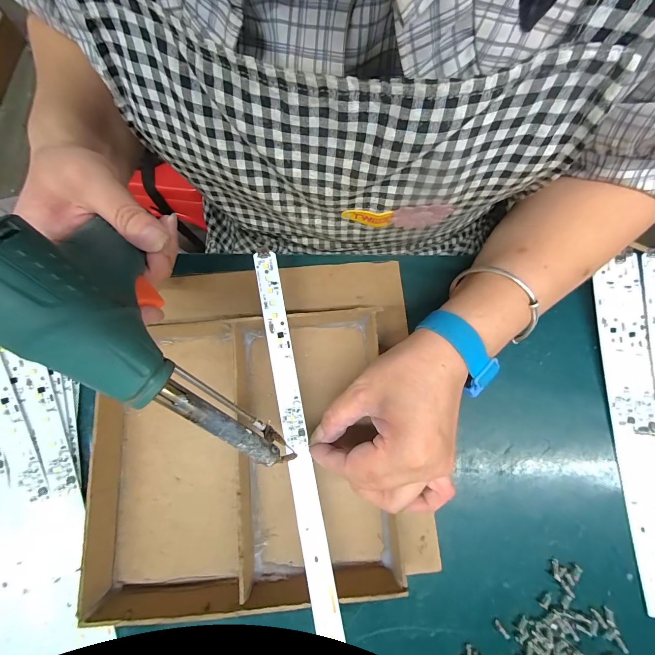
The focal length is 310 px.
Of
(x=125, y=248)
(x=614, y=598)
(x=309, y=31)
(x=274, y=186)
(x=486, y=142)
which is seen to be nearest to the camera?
(x=309, y=31)

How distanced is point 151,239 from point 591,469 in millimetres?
373

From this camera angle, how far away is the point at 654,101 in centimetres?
16.2

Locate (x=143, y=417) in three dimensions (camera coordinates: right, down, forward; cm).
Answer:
(-15.8, 7.7, 26.6)

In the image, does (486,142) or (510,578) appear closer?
(486,142)

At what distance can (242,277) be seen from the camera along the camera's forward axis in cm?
29.3

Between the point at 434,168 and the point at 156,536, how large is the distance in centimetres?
32.9

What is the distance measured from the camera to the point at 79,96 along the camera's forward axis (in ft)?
0.75

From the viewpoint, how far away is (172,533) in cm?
24.8

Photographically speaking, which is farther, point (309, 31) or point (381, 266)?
point (381, 266)

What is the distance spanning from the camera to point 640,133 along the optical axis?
17.1cm

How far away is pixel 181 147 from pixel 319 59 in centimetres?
10.7

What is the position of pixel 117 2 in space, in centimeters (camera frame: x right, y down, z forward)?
(-9.7, -15.0, 14.4)

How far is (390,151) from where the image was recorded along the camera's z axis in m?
0.16

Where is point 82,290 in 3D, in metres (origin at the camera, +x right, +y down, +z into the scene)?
(-0.101, -0.015, 0.129)

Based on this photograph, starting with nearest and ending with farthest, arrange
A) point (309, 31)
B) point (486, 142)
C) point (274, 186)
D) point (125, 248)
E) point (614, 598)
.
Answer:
point (309, 31)
point (486, 142)
point (125, 248)
point (274, 186)
point (614, 598)

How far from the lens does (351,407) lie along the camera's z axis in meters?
0.21

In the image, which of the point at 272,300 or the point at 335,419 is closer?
the point at 335,419

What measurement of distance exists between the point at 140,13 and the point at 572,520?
0.43 metres

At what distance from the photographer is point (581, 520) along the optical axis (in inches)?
10.01

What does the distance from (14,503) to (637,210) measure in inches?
19.78

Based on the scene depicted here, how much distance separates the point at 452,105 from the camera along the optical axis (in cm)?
13.8

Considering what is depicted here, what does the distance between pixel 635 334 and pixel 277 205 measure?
32.0cm
